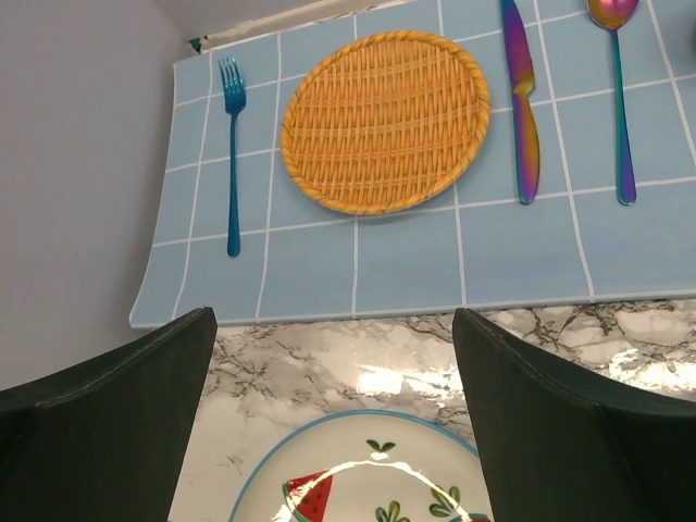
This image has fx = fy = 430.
Only counting the approach direction, the iridescent knife is forward of the fingertip plane by 27.0 cm.
In the photo, the iridescent knife is found to the right of the gripper.
